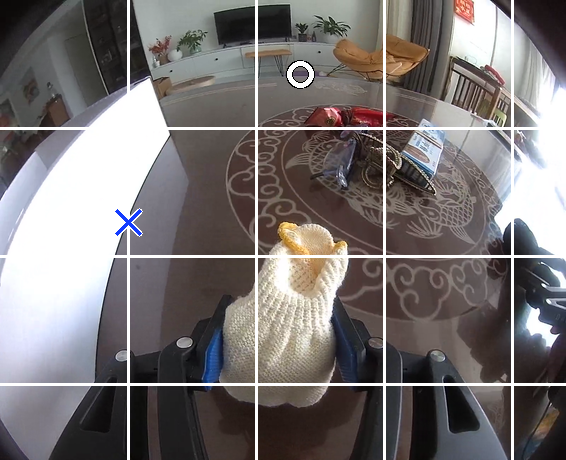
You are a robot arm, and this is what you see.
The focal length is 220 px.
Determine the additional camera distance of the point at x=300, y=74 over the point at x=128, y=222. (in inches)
65.2 in

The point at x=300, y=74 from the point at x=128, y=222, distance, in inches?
99.1 in

